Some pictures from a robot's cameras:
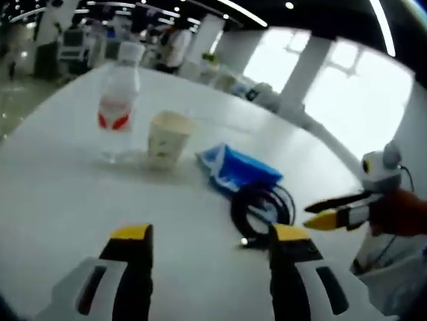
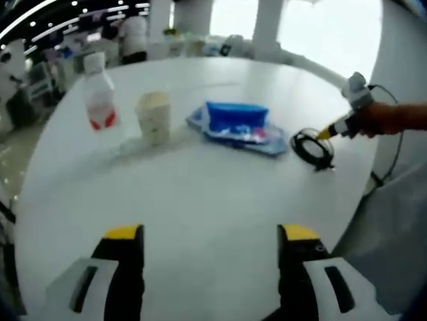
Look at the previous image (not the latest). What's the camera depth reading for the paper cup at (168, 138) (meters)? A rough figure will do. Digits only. 0.2
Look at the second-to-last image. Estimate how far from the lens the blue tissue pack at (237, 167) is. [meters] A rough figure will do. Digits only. 0.3
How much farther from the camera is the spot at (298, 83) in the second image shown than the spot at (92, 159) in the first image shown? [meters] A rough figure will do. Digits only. 0.6
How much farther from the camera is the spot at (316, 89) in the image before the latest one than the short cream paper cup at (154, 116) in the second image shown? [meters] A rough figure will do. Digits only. 2.0
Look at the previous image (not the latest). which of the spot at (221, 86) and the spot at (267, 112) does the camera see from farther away spot at (221, 86)
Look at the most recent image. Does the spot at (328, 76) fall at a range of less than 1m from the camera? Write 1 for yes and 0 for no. 0
